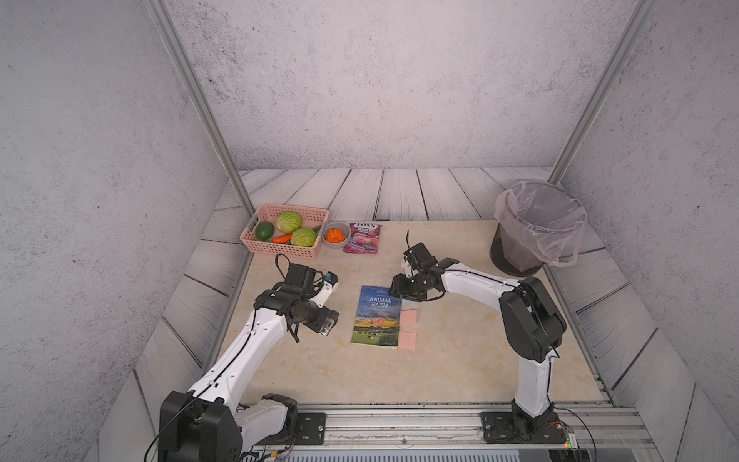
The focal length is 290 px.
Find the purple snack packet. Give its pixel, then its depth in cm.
(362, 238), 114.8 cm
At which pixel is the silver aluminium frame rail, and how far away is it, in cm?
(351, 427), 75.9 cm
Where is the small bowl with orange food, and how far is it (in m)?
(335, 234), 1.102 m
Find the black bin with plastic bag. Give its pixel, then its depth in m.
(540, 223), 1.022 m
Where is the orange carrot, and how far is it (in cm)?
(282, 238), 115.0 cm
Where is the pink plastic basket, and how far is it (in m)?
(311, 218), 1.215 m
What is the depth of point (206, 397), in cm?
41.2
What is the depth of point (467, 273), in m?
0.645
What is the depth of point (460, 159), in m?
1.050
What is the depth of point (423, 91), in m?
0.881
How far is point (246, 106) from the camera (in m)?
0.906
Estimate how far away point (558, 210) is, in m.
0.967
